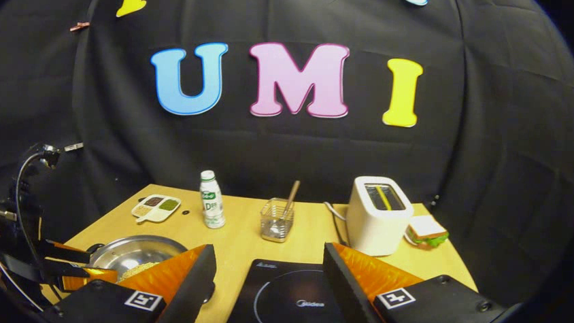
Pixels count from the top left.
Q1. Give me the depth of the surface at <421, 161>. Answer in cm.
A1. approximately 87.5 cm

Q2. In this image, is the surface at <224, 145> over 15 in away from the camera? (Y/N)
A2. Y

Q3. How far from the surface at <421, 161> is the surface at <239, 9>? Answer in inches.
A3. approximately 43.4 in

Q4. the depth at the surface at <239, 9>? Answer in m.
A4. approximately 0.673 m

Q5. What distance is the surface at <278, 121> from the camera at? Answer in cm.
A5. approximately 85.1 cm

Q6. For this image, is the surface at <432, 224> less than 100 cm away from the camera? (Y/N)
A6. Y

